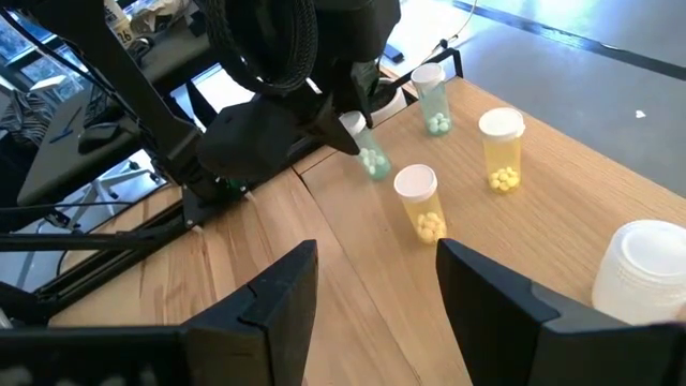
What move in the plane normal to the approach direction makes the tool tip face the white bottle located at <643, 267> head-on? Answer in centimetres.
=> Move the gripper 11.3 centimeters to the right and 2.4 centimeters down.
What's the approach-axis offset to the white bottle located at <643, 267> from the fingertips? Answer in centimetres.
=> 2.9 centimeters in the pointing direction.
